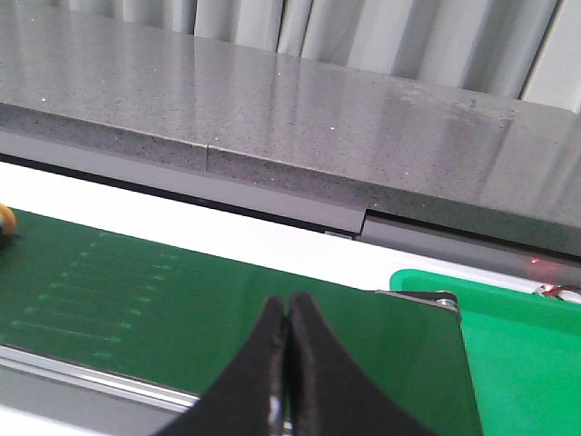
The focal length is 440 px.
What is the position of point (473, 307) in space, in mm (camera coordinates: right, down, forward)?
(197, 108, 491)

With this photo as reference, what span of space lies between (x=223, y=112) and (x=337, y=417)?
621mm

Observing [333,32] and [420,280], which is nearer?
[420,280]

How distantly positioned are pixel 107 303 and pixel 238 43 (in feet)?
2.471

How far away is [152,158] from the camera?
0.573m

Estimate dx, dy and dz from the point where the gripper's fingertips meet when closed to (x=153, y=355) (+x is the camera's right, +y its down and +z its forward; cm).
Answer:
(-10.0, 7.2, 20.0)

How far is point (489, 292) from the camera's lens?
48.4 centimetres

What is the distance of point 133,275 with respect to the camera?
380 mm

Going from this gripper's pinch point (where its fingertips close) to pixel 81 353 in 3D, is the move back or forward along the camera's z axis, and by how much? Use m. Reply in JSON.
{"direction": "forward", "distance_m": 0.192}

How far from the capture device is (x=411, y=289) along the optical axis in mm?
494

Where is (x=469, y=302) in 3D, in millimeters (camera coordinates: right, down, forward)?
(192, 102, 490)

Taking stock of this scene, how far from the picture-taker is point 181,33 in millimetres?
989

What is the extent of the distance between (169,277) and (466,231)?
374 mm

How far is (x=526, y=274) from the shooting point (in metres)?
0.561

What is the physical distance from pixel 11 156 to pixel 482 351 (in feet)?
2.093

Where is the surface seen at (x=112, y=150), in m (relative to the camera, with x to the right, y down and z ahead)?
(-0.235, -0.076, 0.578)

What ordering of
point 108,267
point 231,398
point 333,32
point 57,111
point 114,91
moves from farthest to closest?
1. point 333,32
2. point 114,91
3. point 57,111
4. point 108,267
5. point 231,398

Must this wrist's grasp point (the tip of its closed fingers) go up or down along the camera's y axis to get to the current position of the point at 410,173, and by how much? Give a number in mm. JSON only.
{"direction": "up", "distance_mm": 78}

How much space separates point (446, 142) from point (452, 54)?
334mm

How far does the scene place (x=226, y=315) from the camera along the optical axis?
35.7 centimetres

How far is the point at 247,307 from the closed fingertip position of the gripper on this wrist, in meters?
0.259

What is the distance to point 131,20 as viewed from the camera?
0.998 meters

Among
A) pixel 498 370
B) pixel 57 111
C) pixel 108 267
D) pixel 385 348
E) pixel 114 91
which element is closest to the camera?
pixel 385 348

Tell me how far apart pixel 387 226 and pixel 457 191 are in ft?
0.314

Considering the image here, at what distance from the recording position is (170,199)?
60.5cm

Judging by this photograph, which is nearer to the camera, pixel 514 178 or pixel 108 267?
pixel 108 267

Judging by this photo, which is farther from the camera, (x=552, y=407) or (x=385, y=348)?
(x=552, y=407)
